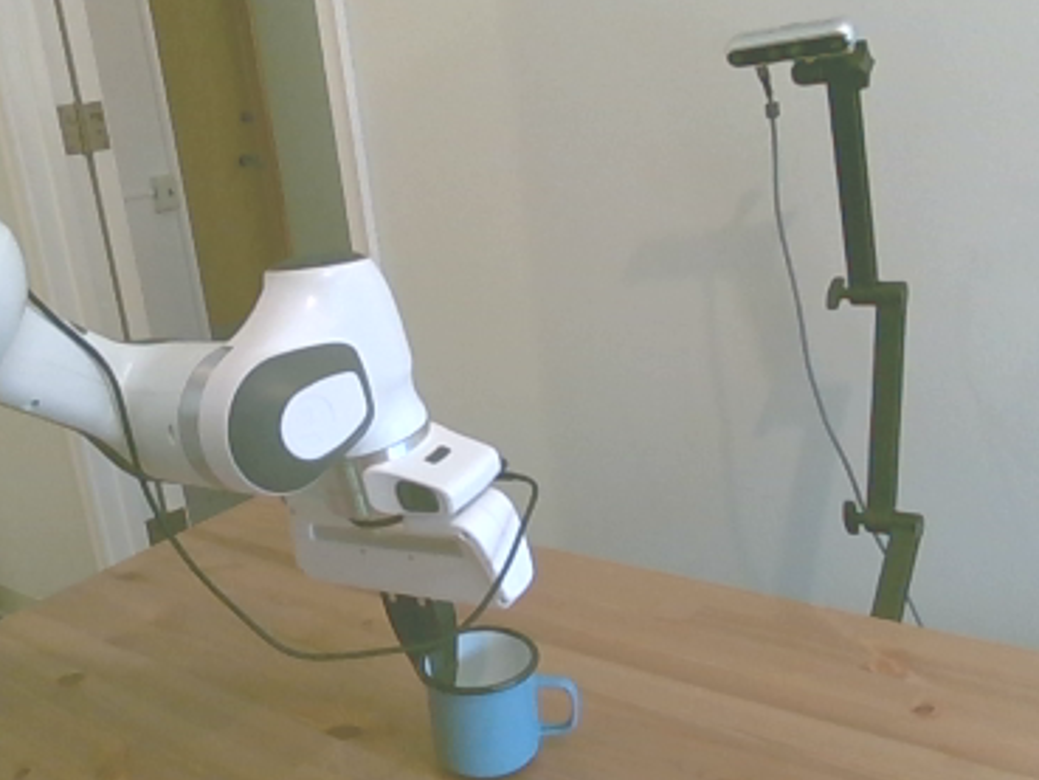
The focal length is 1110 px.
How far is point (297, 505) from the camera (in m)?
0.829
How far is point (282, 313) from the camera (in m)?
0.689
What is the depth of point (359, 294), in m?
0.712
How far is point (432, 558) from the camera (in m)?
0.765
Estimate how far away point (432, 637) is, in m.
0.811
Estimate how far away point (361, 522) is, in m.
0.773
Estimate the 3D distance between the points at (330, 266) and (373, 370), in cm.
7.3
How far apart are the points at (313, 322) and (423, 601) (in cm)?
23.5
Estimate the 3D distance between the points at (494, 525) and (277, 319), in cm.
19.7
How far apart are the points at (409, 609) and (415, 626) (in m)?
0.015
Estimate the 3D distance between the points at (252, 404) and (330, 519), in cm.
19.3
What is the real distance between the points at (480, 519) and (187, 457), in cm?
19.3
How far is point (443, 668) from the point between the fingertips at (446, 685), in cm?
2.9
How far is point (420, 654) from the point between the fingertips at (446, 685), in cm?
3.8
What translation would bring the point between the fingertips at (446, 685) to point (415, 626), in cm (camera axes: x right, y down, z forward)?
-2.3, -5.1, -2.6
